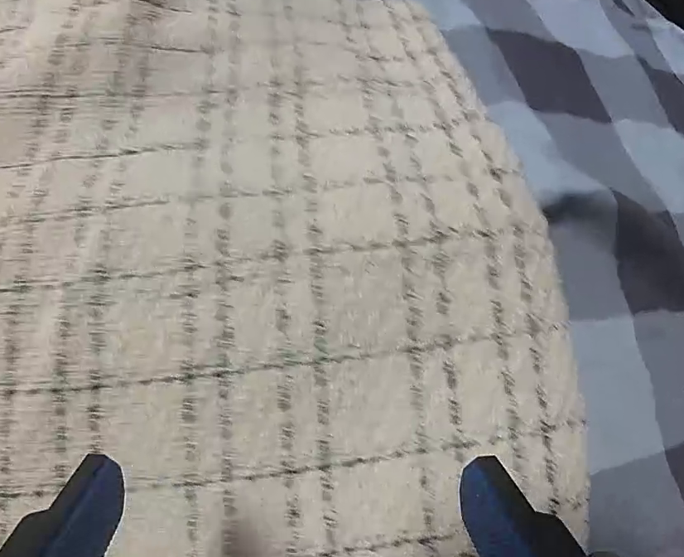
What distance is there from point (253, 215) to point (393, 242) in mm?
44

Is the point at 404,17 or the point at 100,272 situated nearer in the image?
the point at 100,272

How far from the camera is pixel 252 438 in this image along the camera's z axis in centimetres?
12.7

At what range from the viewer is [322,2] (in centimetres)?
22.9

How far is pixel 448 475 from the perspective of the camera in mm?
130

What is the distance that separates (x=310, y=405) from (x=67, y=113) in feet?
0.445

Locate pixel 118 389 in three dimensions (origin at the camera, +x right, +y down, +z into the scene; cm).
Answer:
(-5.9, 2.9, 12.5)

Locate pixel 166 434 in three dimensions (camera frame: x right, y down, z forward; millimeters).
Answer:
(-45, 40, 123)

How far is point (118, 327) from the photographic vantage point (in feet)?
0.435

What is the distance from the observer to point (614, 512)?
14.6 cm

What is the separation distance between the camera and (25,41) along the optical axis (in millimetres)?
170

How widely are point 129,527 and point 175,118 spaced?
136 mm

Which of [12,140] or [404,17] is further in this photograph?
[404,17]

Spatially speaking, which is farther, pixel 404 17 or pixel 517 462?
pixel 404 17

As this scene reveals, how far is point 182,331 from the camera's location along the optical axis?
136 mm

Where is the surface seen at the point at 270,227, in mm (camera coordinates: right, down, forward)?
(-22, -16, 156)

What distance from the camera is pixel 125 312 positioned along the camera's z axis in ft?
0.442

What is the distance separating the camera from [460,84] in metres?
0.210

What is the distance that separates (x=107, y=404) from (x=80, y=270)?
42 mm

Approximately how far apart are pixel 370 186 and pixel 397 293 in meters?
0.040

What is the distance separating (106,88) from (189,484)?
0.475 ft
